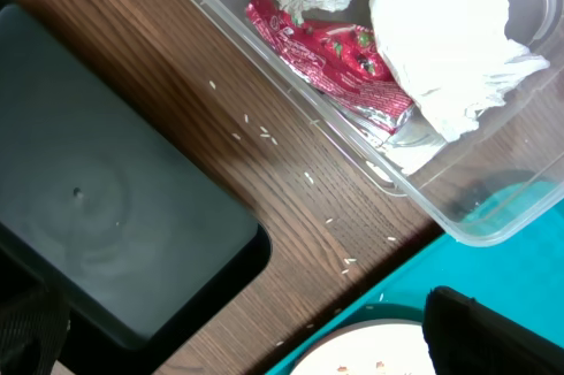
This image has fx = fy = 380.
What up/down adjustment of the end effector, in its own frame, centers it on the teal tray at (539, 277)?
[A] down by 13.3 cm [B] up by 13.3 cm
A
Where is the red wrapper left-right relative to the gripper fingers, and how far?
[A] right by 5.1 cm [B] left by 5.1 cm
A
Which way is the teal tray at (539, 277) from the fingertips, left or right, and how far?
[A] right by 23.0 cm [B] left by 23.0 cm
A
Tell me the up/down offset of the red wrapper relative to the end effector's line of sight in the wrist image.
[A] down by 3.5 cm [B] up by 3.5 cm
B
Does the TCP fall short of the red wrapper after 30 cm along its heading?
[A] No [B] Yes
A
